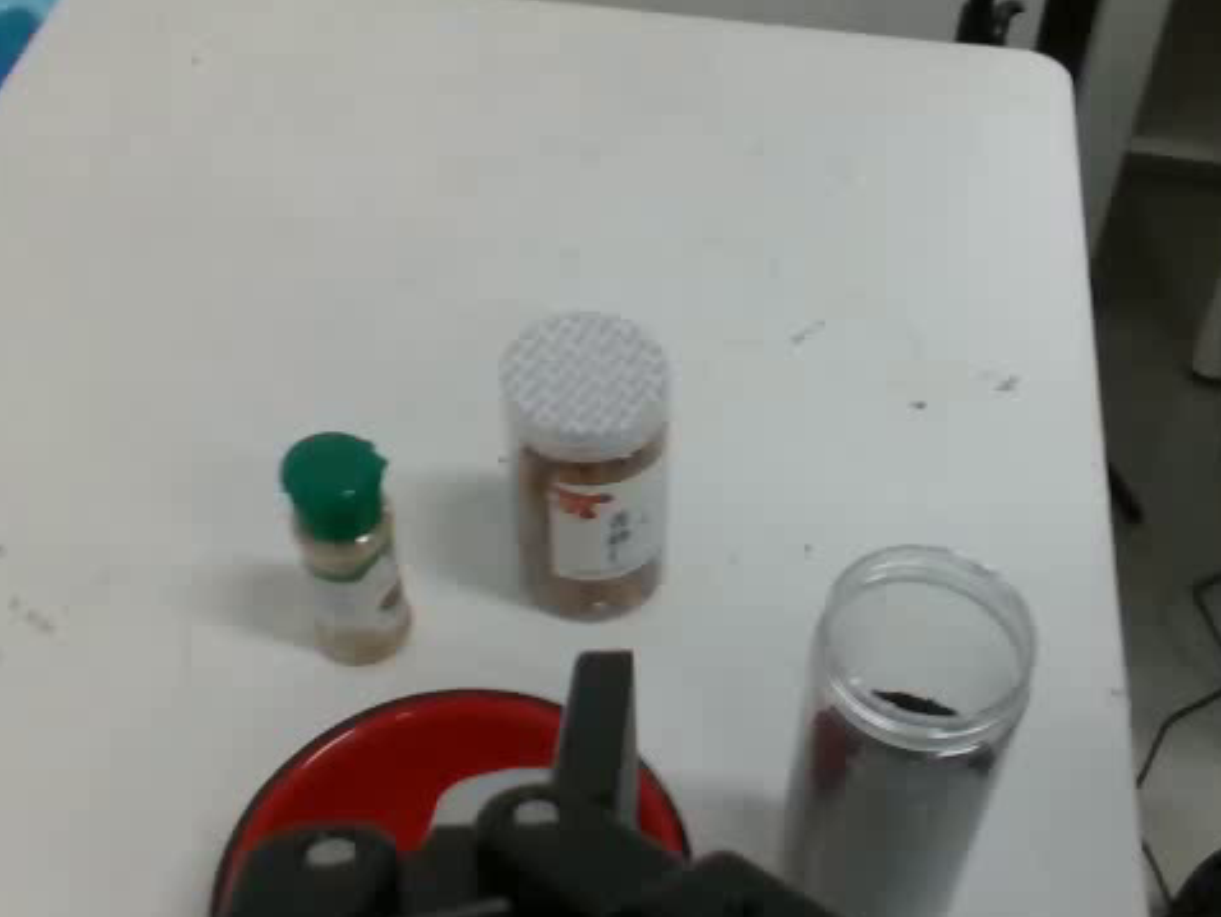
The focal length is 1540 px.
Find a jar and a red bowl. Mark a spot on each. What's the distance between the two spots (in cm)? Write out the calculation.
Jar: pixel (583, 376), depth: about 57.4 cm
Red bowl: pixel (384, 767), depth: about 54.7 cm
Gap across the image: about 15.7 cm
Depth gap = 57.4 - 54.7 = 2.7 cm
Total distance = sqrt(gap across the image^2 + depth gap^2) = sqrt(15.7^2 + 2.7^2) = 15.9 cm
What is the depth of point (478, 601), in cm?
65.1
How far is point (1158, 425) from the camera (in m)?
1.502
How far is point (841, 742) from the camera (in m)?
0.445
